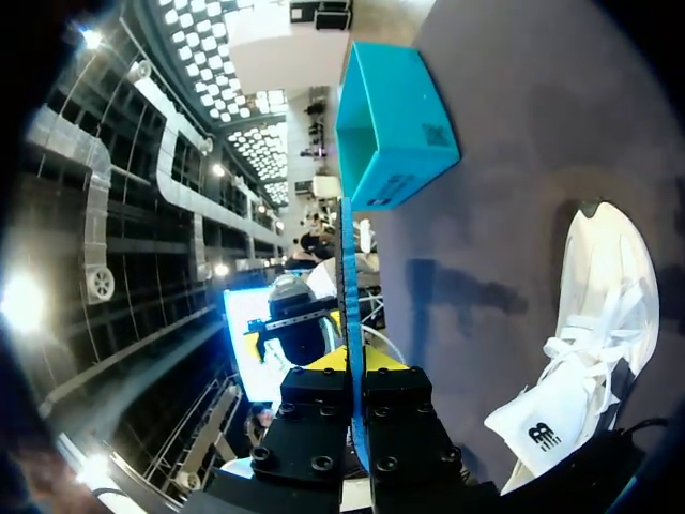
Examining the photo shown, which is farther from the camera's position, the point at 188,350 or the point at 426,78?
the point at 188,350

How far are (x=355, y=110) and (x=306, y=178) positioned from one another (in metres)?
7.541

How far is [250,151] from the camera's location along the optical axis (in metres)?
6.899

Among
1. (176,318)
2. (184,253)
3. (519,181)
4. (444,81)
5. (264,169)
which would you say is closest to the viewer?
(519,181)

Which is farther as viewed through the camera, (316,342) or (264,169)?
(264,169)

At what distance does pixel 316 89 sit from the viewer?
5563mm

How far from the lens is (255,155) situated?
7075mm

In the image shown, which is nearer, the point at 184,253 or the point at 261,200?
the point at 184,253

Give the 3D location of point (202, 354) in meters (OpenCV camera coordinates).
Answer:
(-4.699, 2.785, 5.235)

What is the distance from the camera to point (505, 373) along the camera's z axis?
9.99 inches

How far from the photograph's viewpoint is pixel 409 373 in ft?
0.274

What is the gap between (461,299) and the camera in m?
0.371

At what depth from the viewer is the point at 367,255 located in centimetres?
263.0

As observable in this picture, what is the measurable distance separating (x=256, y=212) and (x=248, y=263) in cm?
197.5

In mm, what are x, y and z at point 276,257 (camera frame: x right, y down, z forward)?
(-2906, -203, 7722)

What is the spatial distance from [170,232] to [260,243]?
351.6 cm

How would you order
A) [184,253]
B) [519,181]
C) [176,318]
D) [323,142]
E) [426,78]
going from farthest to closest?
[323,142]
[184,253]
[176,318]
[426,78]
[519,181]

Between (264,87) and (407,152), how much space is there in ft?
21.412

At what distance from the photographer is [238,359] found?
5.253 feet

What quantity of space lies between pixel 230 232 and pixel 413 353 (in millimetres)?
8286

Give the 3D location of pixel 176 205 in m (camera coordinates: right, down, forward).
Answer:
(-4.989, -1.596, 4.548)

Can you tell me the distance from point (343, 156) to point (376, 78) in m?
0.365

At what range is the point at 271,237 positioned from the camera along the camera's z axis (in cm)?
776.3
